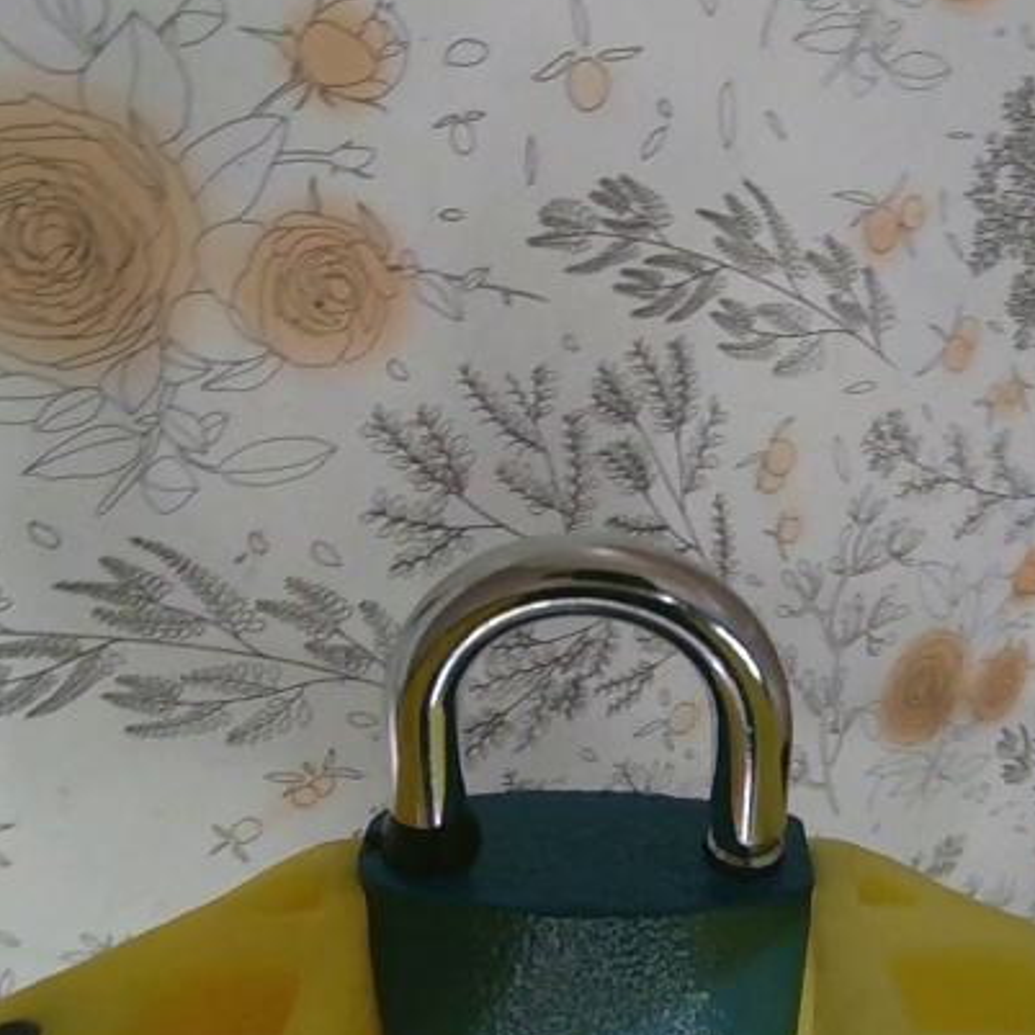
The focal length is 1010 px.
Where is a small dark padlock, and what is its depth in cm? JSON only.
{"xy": [590, 961], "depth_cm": 7.4}
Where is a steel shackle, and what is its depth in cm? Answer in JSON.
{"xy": [557, 575], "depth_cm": 6.9}
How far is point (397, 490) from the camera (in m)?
0.193
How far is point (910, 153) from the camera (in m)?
0.241
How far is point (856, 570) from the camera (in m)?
0.275
